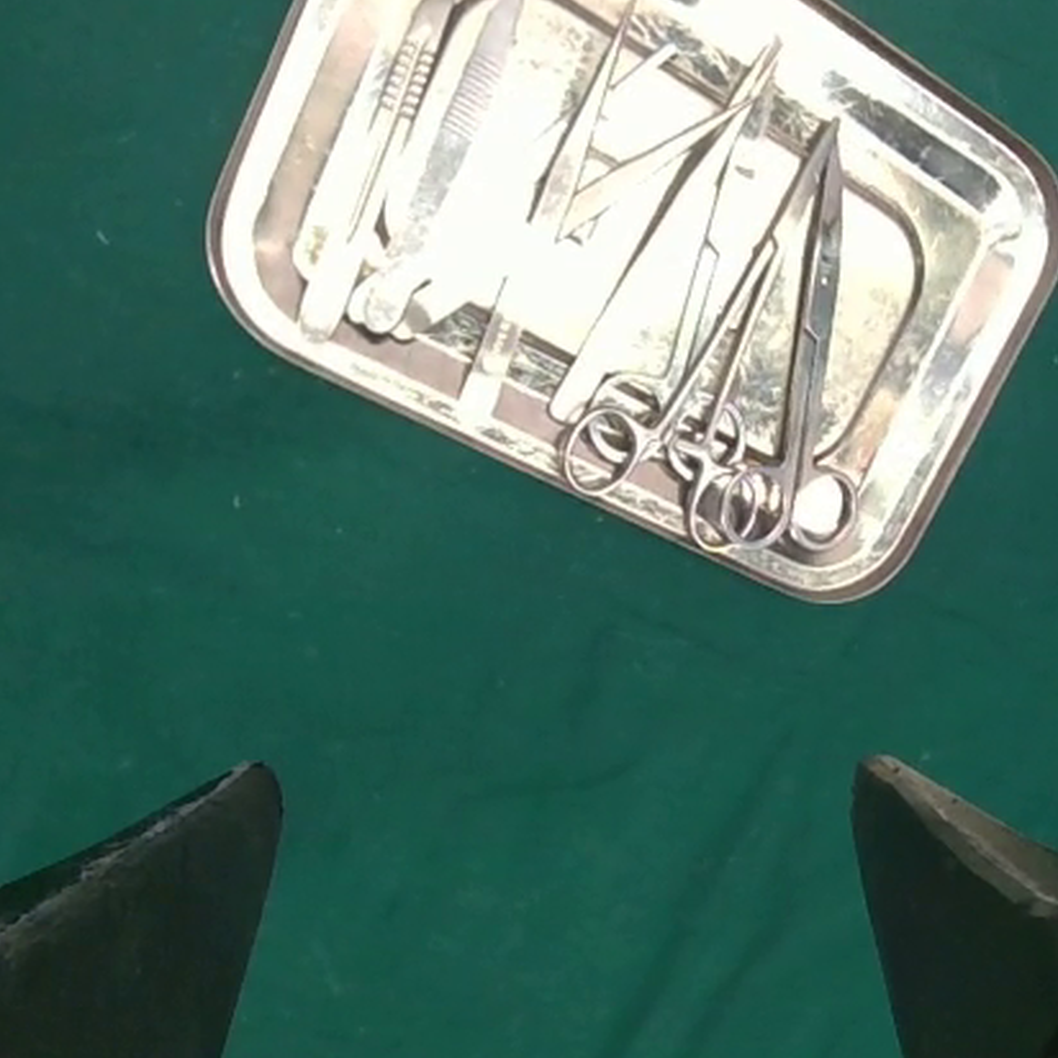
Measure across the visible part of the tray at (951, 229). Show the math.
True size ≈ 25.1 cm
Edge pixels: (278, 48), (996, 386)
Apparent size = √((996 − 278)² + (386 − 48)²) = 794 px
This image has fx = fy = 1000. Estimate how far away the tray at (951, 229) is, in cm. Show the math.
Distance = focal length × true size ÷ apparent size = 1000 × 25.1 ÷ 794 = 31.6 cm
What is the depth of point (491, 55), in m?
0.285
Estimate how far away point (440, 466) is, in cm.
31.1
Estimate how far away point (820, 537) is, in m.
0.350
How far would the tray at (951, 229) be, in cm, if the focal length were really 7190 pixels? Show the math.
Distance = focal length × true size ÷ apparent size = 7190 × 25.1 ÷ 794 = 227.3 cm
